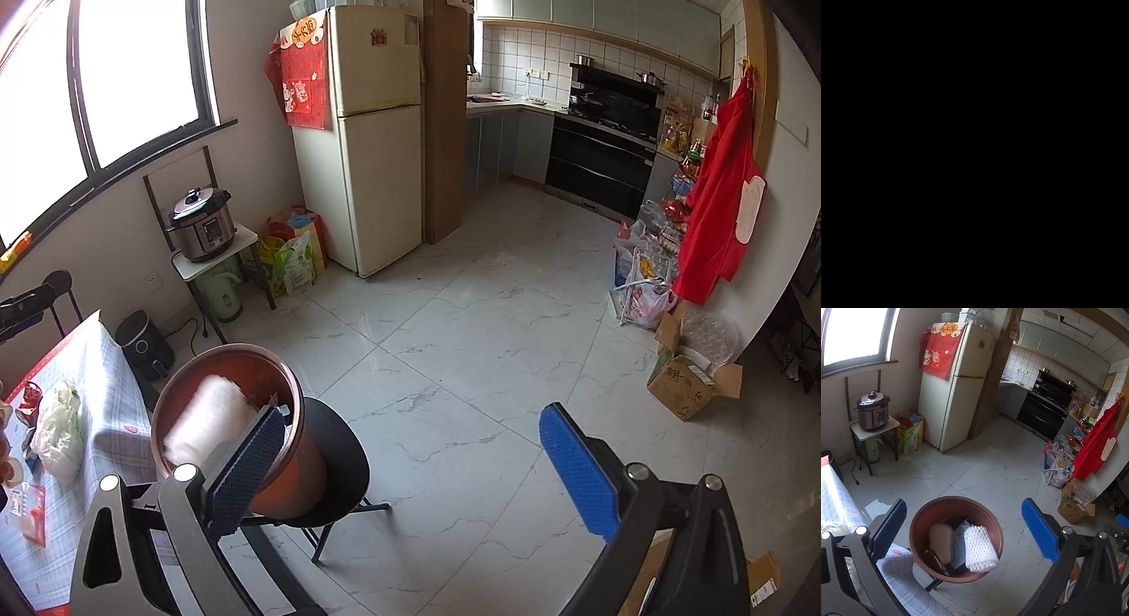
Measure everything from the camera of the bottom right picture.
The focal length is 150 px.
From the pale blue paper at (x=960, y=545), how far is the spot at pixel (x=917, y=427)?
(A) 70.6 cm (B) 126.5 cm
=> B
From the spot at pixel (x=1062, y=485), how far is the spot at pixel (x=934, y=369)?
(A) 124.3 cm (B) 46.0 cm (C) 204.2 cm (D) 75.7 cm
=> C
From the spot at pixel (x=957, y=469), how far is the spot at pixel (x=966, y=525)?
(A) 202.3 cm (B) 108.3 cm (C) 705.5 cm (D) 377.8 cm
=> B
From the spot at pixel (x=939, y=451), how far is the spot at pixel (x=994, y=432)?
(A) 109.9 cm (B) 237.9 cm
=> A
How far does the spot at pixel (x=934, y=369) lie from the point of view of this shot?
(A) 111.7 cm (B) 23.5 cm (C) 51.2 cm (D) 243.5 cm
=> A
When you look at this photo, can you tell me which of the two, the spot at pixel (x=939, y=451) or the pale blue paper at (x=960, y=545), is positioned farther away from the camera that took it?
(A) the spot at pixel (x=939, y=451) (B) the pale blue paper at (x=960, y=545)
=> A
